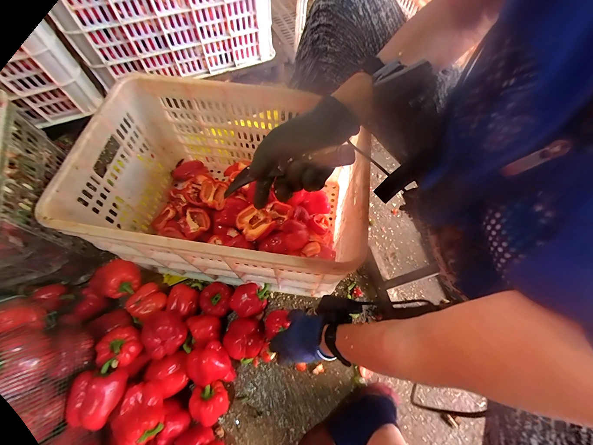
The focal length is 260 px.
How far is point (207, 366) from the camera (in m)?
0.496
